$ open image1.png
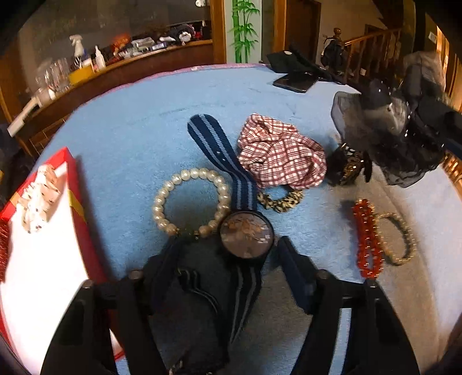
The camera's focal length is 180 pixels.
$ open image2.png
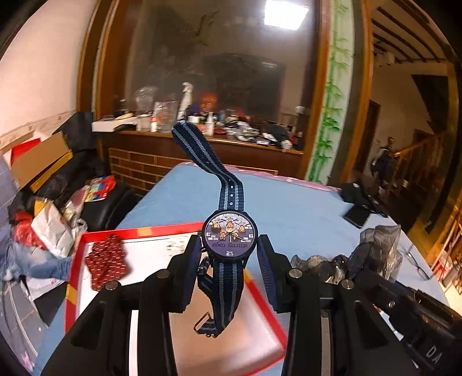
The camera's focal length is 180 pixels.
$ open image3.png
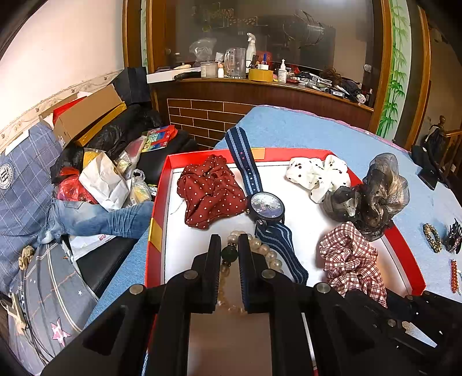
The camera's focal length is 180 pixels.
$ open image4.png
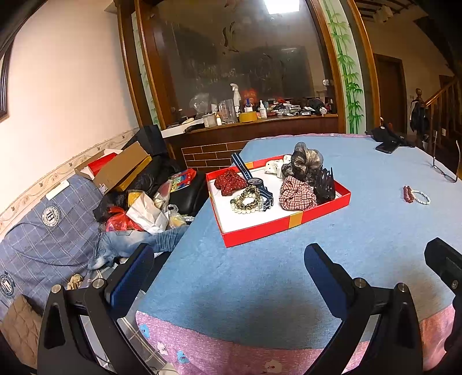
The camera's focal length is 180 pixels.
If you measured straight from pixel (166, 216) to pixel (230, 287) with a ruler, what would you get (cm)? 80.1
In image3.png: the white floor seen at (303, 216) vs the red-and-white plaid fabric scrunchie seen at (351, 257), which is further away white floor
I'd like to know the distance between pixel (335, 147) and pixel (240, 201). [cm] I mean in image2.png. 97.3
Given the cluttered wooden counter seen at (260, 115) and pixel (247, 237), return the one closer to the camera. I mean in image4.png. pixel (247, 237)
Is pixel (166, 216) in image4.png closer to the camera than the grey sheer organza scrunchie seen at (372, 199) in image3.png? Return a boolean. False
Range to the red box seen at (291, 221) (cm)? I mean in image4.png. 28.3
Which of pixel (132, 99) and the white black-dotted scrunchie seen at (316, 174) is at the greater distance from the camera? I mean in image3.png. pixel (132, 99)
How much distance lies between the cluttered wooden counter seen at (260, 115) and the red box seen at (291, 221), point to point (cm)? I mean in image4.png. 86.6
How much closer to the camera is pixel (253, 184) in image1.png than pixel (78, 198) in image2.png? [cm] 53.8
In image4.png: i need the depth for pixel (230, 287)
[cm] 21.8
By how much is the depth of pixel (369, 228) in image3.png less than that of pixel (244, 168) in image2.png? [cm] 67.7
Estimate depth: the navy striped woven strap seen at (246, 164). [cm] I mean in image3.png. 18.3
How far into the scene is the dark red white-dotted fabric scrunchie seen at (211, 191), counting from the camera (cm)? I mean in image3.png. 17.4
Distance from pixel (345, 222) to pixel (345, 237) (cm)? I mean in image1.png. 1.6
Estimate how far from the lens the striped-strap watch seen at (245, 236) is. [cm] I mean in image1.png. 11.0
